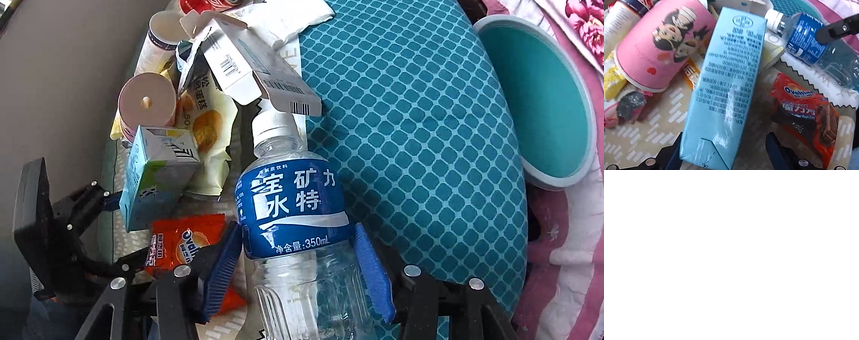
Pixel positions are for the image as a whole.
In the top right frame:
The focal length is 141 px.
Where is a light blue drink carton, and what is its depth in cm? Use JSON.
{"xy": [727, 86], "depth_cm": 8.9}
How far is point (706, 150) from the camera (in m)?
0.09
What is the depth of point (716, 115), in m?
0.09
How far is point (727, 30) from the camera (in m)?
0.10
